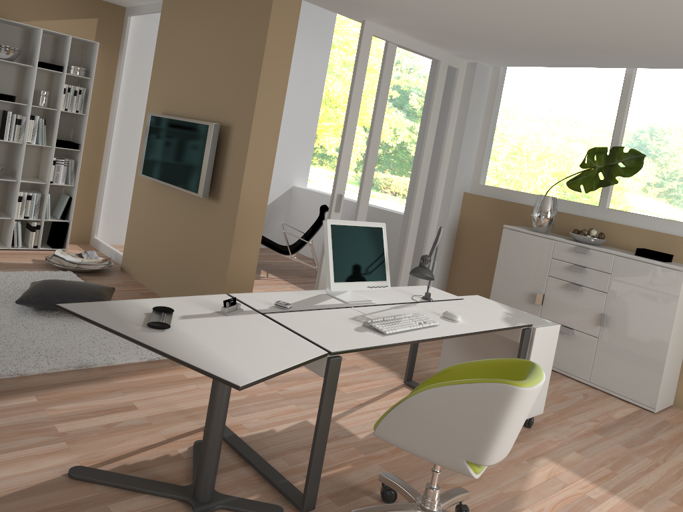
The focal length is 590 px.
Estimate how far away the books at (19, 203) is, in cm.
574.3
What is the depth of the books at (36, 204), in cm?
586.1
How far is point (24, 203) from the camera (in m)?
5.757
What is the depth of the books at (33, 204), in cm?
583.2
